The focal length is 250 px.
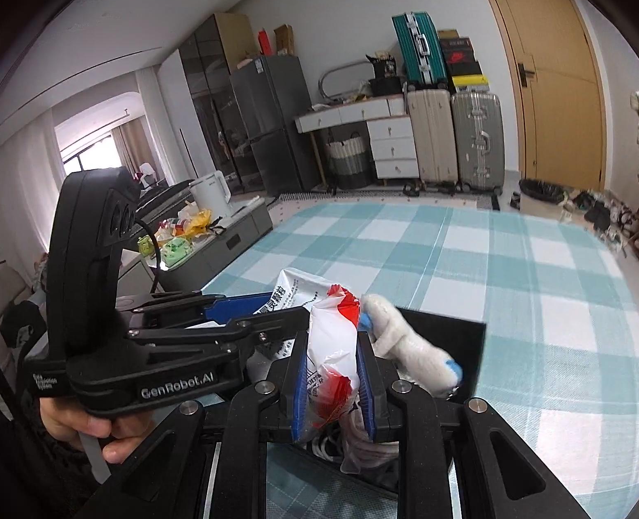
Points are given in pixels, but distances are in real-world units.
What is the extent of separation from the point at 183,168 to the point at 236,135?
50.07 inches

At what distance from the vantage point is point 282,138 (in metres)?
2.09

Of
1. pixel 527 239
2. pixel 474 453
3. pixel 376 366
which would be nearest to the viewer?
pixel 474 453

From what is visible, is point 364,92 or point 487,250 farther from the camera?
point 364,92

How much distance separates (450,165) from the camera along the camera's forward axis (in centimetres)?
151.8

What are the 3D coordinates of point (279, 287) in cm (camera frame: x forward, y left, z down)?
(19.0, 3.0, 2.1)

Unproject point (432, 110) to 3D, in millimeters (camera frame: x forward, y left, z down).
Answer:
(1355, -734, -1016)

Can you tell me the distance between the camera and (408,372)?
5.22 inches

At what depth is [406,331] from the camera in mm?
142

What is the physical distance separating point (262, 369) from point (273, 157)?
239.8cm

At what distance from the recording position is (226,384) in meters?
0.09

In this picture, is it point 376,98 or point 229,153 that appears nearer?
point 376,98

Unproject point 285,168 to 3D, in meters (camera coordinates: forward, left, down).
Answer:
(2.272, 0.327, -0.866)

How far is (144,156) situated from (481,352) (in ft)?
16.27

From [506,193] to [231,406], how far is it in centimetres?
197.5

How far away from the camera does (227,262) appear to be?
1.00 m

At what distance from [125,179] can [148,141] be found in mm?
4604

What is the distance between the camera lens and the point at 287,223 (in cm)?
56.9

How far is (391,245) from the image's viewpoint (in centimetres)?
38.1

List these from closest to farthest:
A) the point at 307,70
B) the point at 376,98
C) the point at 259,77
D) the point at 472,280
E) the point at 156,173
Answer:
the point at 472,280 < the point at 376,98 < the point at 259,77 < the point at 307,70 < the point at 156,173

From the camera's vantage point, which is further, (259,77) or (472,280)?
(259,77)

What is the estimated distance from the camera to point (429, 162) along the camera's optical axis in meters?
1.59

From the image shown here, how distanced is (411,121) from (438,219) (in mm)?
1472
